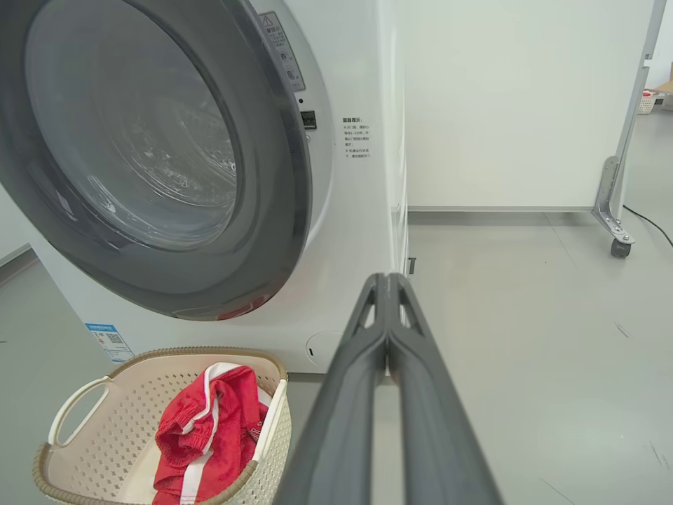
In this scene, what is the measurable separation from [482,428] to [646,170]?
1.560 m

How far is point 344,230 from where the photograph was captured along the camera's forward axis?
18.30 inches

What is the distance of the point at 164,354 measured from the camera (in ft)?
1.864

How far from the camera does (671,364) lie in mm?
543

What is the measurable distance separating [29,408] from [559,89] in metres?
1.380

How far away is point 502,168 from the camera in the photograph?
38.03 inches

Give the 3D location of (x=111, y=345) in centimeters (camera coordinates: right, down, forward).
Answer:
(-43.4, 18.1, 69.0)

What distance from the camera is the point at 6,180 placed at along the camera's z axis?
492mm

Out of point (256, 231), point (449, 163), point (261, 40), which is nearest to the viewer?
point (261, 40)

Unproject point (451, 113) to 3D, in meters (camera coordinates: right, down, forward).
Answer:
(0.313, -0.376, 0.927)

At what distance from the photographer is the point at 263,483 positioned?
410 mm

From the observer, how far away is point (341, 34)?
14.08 inches

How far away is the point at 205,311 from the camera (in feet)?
1.648

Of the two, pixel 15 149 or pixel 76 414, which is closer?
pixel 15 149

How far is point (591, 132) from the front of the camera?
0.860 m

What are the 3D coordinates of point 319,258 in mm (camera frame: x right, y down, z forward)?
(-24, 9, 495)

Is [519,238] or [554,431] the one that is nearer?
[554,431]

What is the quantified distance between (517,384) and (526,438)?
11.0 centimetres

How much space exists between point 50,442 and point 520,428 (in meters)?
0.661

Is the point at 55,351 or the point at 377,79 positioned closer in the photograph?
the point at 377,79

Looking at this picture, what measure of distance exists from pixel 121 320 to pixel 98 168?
0.272 meters

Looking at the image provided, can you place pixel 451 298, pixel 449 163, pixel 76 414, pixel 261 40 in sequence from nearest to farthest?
pixel 261 40, pixel 76 414, pixel 451 298, pixel 449 163

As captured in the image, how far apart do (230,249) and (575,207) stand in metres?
1.011
